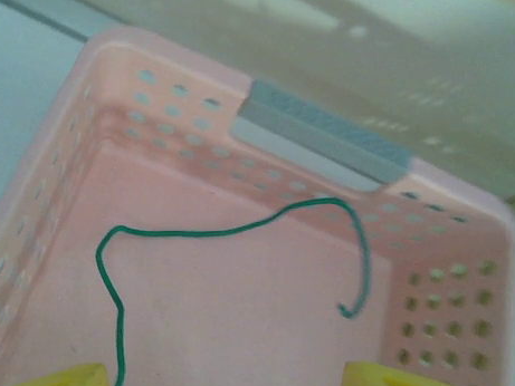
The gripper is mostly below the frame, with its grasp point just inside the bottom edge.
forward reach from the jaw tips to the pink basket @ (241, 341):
11.2 cm.
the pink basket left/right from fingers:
Right by 1.0 cm.
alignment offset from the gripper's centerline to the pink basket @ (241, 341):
Right by 1.0 cm; down by 8.6 cm.
